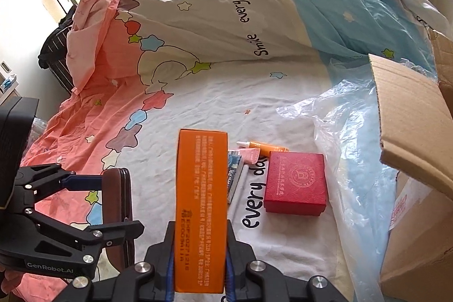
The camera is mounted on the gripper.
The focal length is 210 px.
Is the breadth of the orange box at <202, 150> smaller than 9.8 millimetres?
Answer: Nope.
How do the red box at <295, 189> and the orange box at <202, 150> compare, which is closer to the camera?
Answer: orange box
